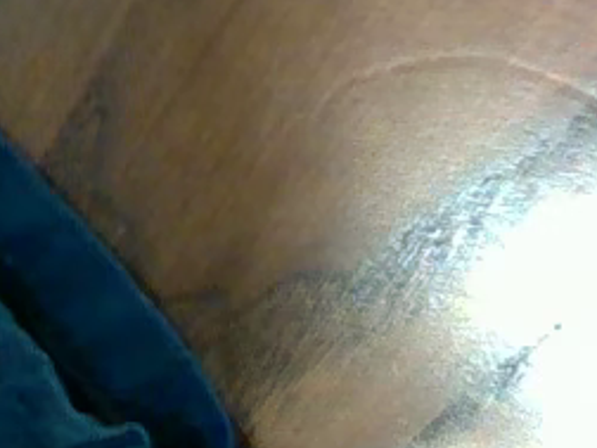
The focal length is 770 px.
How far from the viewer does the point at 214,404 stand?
89 mm

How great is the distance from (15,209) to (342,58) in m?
0.038

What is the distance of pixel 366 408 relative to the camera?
0.306 ft

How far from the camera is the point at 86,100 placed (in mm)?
79

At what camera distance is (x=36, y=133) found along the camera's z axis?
0.261 ft

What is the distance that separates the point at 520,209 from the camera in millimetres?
86

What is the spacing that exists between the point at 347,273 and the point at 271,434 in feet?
0.074

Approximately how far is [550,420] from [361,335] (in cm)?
2.4

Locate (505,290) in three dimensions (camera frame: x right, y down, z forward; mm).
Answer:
(21, 7, 89)

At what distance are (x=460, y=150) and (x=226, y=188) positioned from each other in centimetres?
2.4

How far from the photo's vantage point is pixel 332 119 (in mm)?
81

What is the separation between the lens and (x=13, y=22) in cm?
7.5

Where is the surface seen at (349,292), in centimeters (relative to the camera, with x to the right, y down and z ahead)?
(0.5, 0.8, 8.8)

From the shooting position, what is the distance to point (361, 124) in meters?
0.082

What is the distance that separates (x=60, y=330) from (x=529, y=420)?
5.4 cm

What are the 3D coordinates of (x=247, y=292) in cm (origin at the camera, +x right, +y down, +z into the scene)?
(-0.6, 0.8, 8.7)

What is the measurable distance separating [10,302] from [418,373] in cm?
4.7

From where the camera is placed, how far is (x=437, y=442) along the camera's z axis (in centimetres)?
9.5
